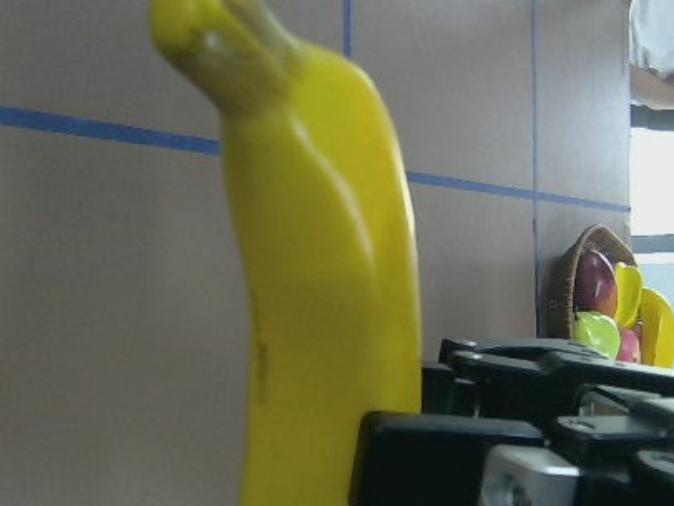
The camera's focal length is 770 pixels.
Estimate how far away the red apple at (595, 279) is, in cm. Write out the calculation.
Real span ≈ 7.5 cm
Opposite edges: (595, 251), (595, 309)
Apparent span = 309 - 251 = 58 px
Depth = focal length * real span / apparent span = 770 * 7.5 / 58 = 99.6 cm
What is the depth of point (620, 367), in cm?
20.3
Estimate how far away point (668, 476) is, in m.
0.132
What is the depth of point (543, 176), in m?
0.963
